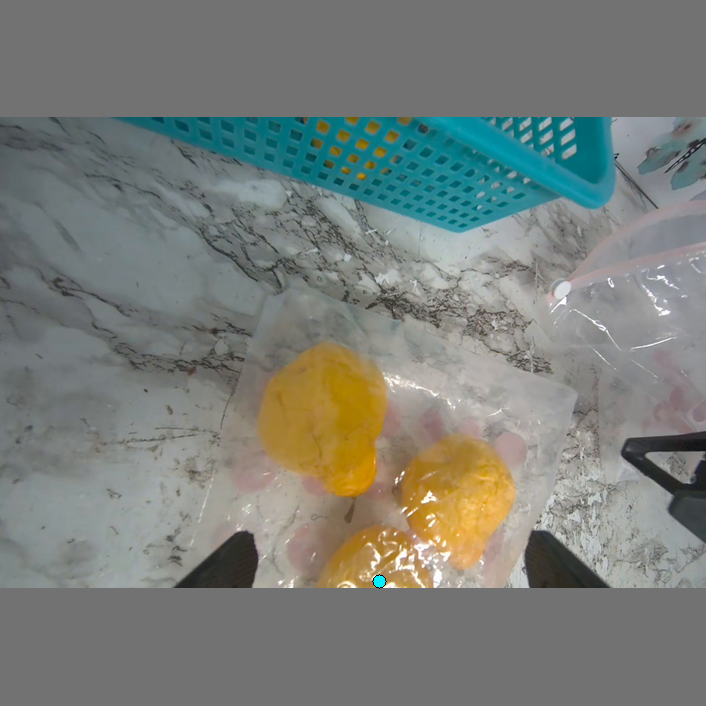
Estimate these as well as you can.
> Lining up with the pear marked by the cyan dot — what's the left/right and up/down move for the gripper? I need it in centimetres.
Left 0.4 centimeters, down 7.4 centimeters
